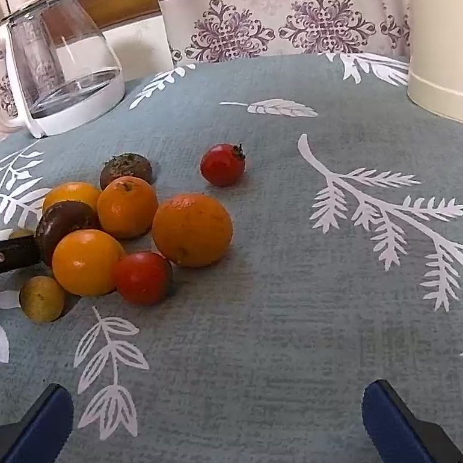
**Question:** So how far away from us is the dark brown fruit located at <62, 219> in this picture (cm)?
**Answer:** 19.9

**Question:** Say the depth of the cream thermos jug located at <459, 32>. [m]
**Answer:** 0.210

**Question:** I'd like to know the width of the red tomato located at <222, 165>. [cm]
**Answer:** 3.0

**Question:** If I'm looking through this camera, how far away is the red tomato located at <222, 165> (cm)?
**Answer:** 23.5

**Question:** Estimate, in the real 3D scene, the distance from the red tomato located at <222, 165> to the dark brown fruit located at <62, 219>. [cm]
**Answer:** 10.7

